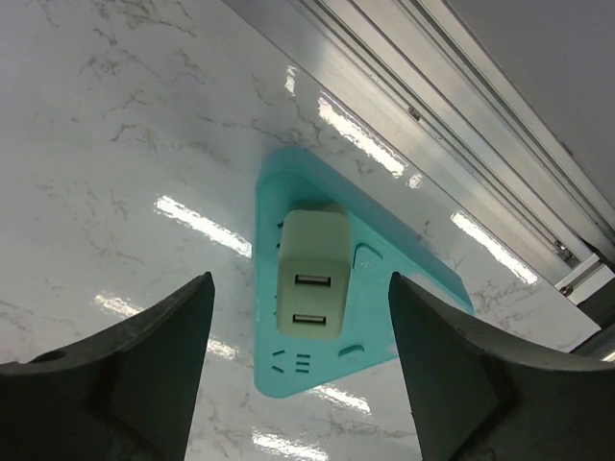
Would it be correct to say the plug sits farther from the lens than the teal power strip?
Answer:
no
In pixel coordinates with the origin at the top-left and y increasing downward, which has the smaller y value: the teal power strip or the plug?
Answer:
the plug
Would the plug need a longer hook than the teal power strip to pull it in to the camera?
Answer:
no
